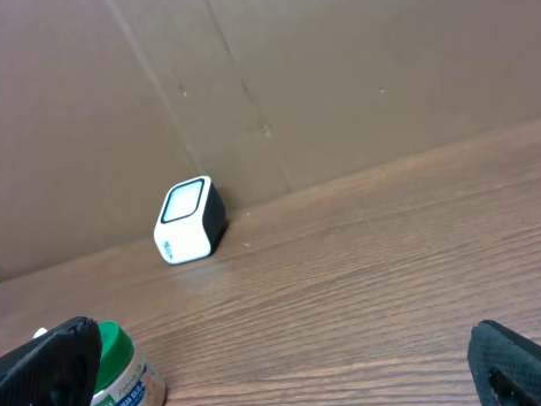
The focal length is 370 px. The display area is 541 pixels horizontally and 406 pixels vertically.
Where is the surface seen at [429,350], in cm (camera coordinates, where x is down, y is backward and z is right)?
(11.3, -27.9, 12.2)

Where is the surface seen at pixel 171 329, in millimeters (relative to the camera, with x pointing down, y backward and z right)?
(151, -452, -117)

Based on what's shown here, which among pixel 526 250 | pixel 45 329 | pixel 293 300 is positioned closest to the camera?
pixel 526 250

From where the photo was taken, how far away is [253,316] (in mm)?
405

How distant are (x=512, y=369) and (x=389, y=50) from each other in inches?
20.69

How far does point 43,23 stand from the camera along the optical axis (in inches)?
24.11

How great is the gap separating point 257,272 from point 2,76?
23.06 inches

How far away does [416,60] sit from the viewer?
0.518 m

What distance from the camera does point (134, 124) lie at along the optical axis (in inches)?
26.28

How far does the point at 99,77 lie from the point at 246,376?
0.543 m

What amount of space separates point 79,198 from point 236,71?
1.433ft

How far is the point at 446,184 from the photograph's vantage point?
46.9cm

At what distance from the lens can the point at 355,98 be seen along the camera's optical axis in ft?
1.845

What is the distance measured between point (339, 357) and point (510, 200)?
25.4cm

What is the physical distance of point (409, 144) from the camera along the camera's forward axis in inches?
22.75

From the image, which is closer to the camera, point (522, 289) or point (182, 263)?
point (522, 289)

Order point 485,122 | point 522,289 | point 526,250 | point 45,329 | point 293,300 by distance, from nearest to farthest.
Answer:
point 522,289 → point 526,250 → point 293,300 → point 485,122 → point 45,329

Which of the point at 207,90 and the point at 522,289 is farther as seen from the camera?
the point at 207,90

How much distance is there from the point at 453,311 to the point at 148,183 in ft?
1.924

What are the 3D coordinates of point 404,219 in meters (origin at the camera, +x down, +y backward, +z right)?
(0.019, -0.443, 0.164)

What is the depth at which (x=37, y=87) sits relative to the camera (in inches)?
26.55

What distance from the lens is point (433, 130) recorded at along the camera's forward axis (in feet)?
1.837

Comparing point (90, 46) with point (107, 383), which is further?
point (90, 46)
